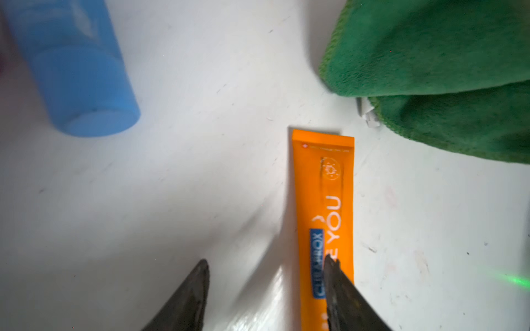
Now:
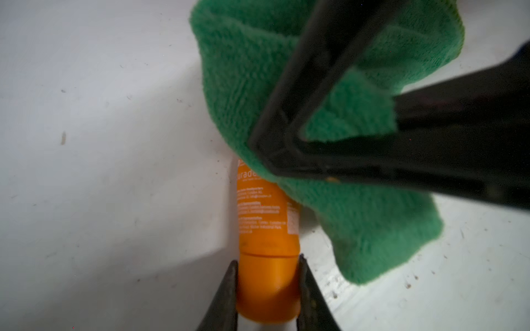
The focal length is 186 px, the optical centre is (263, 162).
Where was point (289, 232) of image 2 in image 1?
moved
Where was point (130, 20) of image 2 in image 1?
out of view
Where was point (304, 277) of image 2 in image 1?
on the gripper
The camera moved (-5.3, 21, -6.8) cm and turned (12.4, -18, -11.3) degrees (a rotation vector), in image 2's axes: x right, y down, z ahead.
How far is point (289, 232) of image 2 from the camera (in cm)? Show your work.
In image 1: it moved, so can't triangulate
Depth ≈ 8.7 cm
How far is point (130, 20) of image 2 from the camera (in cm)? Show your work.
In image 1: out of view, so can't triangulate
Depth ≈ 13.5 cm
